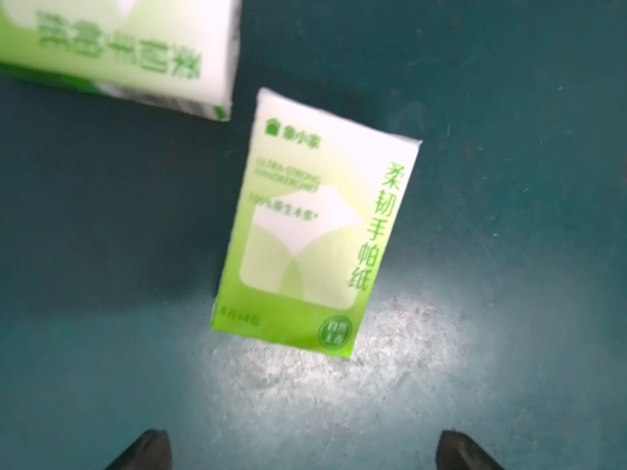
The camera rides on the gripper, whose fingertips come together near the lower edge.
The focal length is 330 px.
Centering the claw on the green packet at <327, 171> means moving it 1 centimetre right and 7 centimetres up.
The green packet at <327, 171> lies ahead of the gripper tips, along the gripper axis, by 4 centimetres.
